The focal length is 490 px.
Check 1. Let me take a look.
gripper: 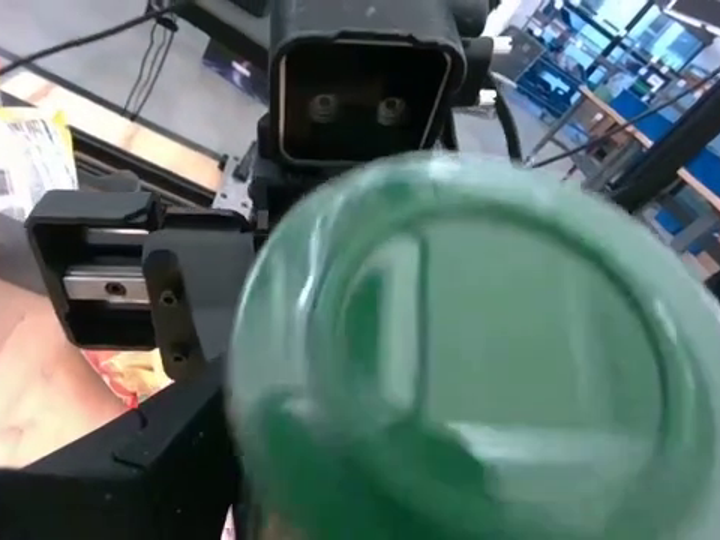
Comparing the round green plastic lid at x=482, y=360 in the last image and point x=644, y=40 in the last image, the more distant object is point x=644, y=40 in the last image.
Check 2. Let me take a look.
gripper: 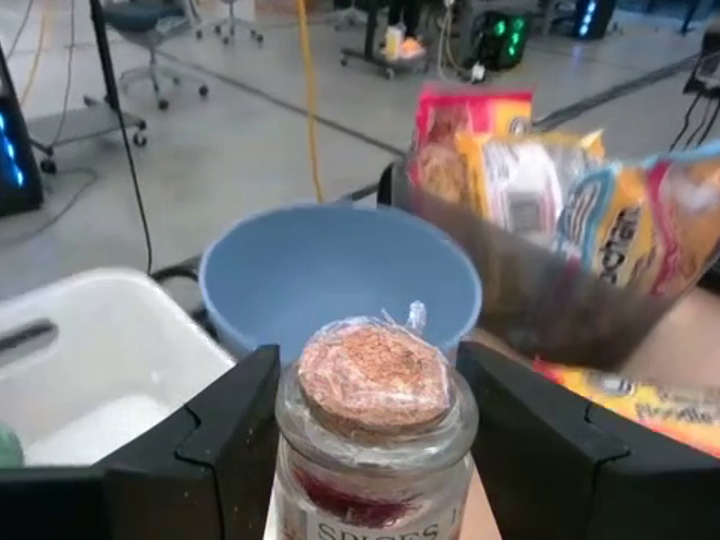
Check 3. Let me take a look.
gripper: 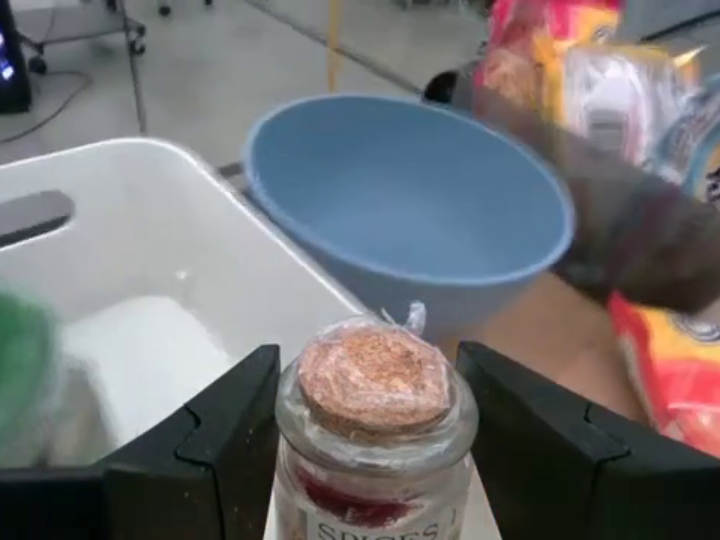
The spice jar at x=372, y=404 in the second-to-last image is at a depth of 8.6cm.
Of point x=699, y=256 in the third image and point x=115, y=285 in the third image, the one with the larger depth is point x=699, y=256 in the third image.
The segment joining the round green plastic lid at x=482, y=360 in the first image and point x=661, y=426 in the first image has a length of 2.3cm.
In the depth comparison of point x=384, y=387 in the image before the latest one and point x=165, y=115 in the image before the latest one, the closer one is point x=384, y=387 in the image before the latest one.
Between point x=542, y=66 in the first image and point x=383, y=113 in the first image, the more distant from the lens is point x=542, y=66 in the first image.
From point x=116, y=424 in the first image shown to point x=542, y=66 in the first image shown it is 537.5cm.
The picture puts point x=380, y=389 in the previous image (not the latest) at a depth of 8.9cm.
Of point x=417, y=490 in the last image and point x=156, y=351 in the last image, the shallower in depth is point x=417, y=490 in the last image.
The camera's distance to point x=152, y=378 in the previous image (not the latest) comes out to 24.8cm.
